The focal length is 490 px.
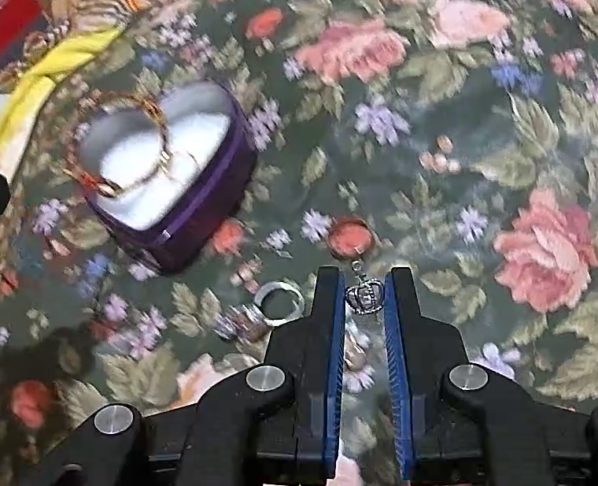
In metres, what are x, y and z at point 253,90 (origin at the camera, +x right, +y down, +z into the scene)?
(-0.028, -0.090, 0.281)

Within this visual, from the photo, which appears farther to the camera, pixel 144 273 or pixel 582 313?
pixel 144 273

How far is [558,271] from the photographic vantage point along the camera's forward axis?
0.606ft

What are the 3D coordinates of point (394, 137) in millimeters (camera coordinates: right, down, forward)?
(46, -51, 228)

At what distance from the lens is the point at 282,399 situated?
0.08 m

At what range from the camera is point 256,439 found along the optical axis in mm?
74

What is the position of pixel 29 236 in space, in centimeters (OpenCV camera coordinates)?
(-16.8, 0.2, 27.0)

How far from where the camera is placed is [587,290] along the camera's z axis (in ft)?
0.56

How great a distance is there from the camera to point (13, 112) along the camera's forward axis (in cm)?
49.2

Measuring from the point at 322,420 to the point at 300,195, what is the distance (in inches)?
6.85

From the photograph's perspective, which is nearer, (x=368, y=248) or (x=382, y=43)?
(x=368, y=248)

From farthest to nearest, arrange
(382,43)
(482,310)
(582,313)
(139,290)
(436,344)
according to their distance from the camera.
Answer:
(382,43)
(139,290)
(482,310)
(582,313)
(436,344)

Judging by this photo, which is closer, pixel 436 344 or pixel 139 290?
pixel 436 344

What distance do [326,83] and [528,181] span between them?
0.388 ft

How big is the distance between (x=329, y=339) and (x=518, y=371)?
11.2 cm

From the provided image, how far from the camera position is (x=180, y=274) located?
9.32 inches

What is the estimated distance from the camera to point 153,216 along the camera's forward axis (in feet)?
0.72

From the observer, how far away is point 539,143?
204 millimetres

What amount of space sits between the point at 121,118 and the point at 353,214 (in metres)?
0.15

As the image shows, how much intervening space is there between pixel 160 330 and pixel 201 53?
0.680ft

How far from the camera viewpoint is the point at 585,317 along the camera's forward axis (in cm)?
16.3

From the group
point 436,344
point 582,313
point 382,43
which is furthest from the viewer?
point 382,43

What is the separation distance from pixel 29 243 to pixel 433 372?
0.26 meters
